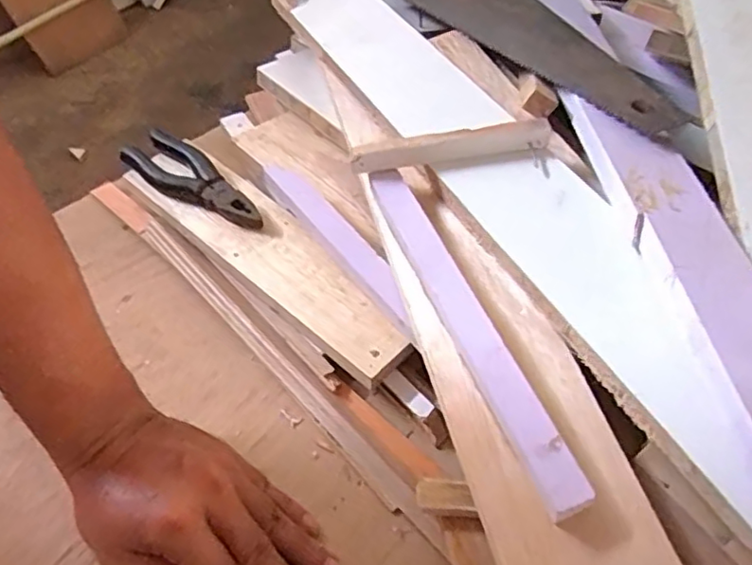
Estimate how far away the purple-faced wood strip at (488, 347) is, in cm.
37.7
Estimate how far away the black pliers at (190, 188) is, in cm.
52.0
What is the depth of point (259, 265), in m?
0.48
